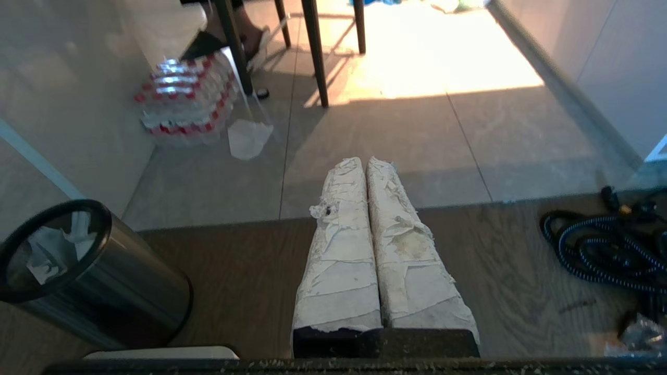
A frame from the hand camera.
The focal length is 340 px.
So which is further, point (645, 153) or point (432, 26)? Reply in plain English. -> Comparing point (432, 26) and point (645, 153), the more distant object is point (432, 26).
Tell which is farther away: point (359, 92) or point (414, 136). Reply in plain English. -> Between point (359, 92) and point (414, 136), the one lying at greater depth is point (359, 92).
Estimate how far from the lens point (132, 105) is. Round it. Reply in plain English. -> The z-distance from the camera to point (132, 105) is 1.13 meters.
